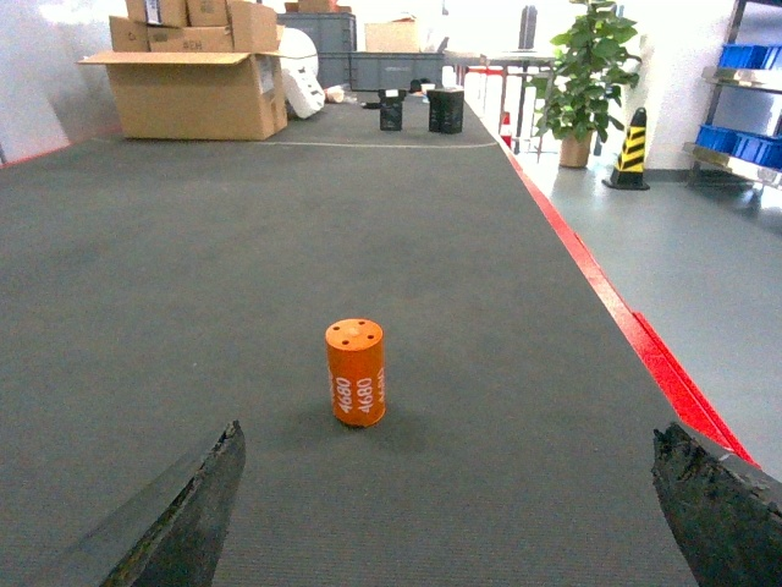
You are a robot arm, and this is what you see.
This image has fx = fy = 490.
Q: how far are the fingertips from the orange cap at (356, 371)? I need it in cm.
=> Roughly 27.0 centimeters.
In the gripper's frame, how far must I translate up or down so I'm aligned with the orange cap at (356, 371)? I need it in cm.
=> Down by 15.6 centimeters.
